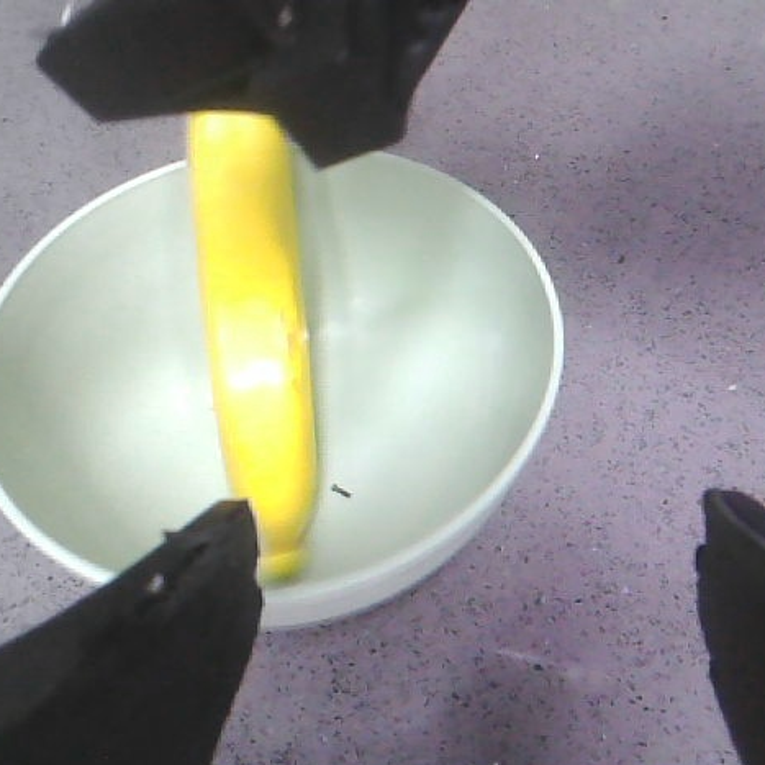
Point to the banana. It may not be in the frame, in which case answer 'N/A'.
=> [259, 351]
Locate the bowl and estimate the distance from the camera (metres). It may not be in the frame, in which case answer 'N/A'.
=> [444, 313], 0.348 m
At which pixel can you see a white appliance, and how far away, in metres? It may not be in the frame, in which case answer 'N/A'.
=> N/A
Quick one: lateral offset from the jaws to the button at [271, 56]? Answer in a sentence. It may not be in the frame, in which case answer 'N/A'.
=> N/A
